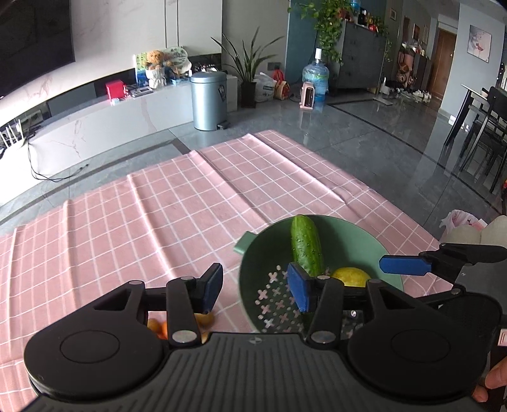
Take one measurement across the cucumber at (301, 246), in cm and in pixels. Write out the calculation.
Actual size ~ 3.5 cm
Edge pixels: (292, 248), (320, 243)
Apparent size = sqrt((320 - 292)**2 + (248 - 243)**2) = 28 px
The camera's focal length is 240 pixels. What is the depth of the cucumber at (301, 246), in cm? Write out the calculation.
Distance from the camera = focal length * actual size / apparent size = 240 * 3.5 / 28 = 30.0 cm
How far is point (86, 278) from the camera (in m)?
0.301
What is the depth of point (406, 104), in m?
2.945
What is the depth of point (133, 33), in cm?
116.4
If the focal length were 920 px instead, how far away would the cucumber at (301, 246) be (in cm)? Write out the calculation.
Distance from the camera = focal length * actual size / apparent size = 920 * 3.5 / 28 = 115.0 cm
